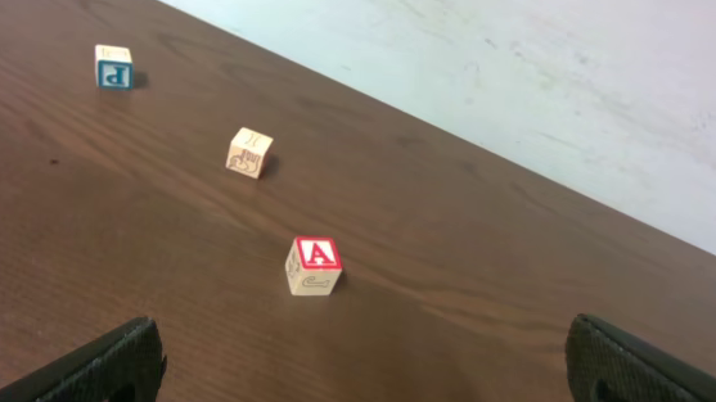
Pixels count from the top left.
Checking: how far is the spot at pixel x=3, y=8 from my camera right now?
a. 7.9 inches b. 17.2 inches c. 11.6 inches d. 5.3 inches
b
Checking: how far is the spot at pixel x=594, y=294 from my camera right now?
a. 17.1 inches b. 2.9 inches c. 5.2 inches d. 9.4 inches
a
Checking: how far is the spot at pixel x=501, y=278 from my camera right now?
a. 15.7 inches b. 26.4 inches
a
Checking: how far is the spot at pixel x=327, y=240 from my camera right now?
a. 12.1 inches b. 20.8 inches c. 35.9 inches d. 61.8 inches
a
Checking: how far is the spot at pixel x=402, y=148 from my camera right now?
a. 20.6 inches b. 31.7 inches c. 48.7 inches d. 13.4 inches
a
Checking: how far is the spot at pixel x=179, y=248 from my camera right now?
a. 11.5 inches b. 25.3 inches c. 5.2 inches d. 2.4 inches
a
